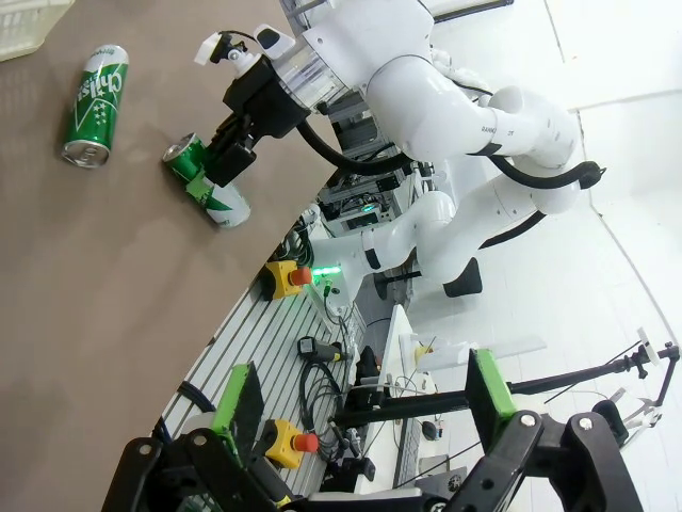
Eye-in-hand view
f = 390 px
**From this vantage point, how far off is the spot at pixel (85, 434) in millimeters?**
273 mm

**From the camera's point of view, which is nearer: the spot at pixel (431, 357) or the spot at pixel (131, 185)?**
the spot at pixel (131, 185)

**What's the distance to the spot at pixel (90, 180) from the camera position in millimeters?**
334 mm

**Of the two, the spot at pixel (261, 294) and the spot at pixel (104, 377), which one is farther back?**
the spot at pixel (261, 294)

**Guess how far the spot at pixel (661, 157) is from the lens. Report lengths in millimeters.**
2867 mm

